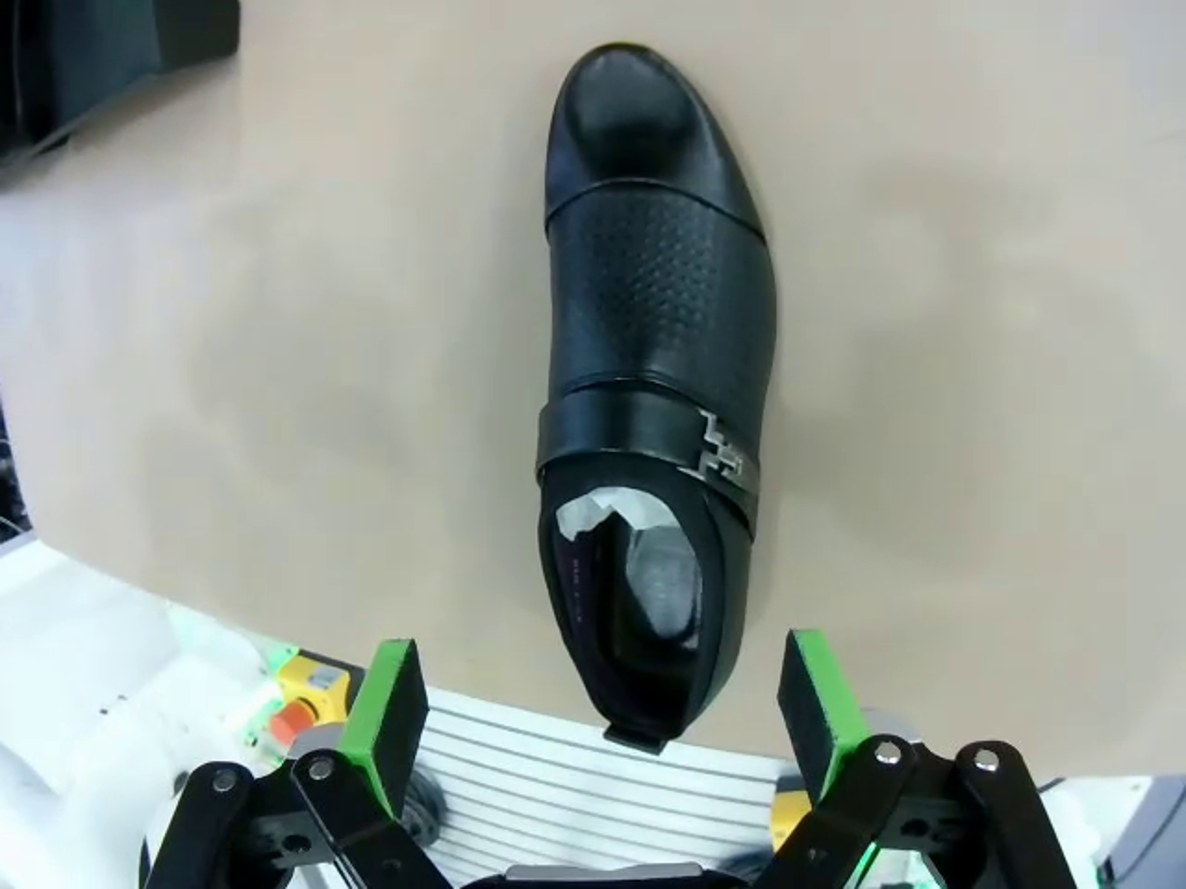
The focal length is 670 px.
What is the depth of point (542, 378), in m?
0.313
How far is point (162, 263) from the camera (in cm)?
37.6
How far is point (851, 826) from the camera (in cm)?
7.5
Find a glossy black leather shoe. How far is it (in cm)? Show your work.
Pixel: (660, 258)
Opposite edges: (549, 394), (764, 401)
Apparent size = √((764 − 549)² + (401 − 394)²) = 215 px
Physical size ≈ 8.1 cm
Depth = focal length × physical size ÷ apparent size = 670 × 8.1 ÷ 215 = 25.2 cm
